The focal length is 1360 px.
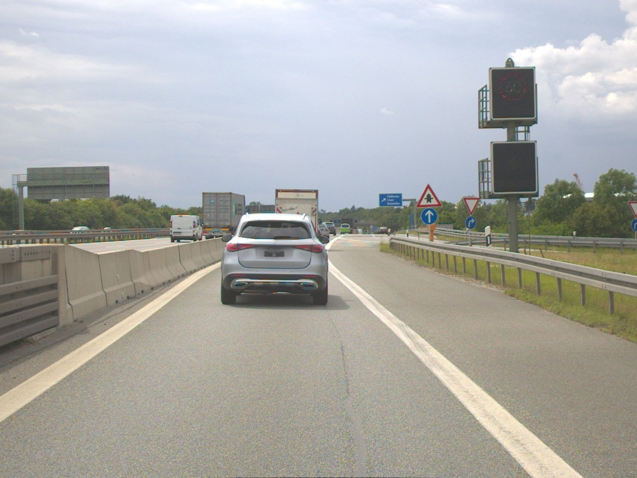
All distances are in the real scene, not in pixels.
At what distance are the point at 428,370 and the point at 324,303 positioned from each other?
9.46 meters

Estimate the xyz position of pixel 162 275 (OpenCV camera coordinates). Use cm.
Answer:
(-339, 79, 2958)

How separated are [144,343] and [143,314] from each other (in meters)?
4.45

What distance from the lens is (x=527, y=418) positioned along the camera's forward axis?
409 inches

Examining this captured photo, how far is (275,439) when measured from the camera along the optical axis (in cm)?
942

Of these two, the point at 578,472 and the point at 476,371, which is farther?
the point at 476,371

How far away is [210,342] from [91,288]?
16.5ft

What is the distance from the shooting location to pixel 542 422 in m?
10.3

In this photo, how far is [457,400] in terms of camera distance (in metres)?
11.4

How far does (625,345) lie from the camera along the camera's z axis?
17.3m

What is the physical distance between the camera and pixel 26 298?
617 inches

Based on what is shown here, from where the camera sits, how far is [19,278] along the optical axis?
1618 centimetres

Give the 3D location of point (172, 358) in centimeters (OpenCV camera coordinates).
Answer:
(-155, 126, 1452)

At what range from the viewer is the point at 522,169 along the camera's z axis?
4186 centimetres

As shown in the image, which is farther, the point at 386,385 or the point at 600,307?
the point at 600,307

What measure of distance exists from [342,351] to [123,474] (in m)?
7.58

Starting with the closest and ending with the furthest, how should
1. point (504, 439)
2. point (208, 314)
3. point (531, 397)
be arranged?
point (504, 439), point (531, 397), point (208, 314)

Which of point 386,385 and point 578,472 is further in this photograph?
point 386,385

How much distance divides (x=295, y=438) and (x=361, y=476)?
55.1 inches

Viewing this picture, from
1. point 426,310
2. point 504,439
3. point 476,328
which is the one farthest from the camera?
point 426,310

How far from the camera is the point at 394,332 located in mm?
18176

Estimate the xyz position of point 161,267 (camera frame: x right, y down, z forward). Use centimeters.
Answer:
(-346, 62, 3011)

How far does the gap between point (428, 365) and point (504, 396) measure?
2393 mm
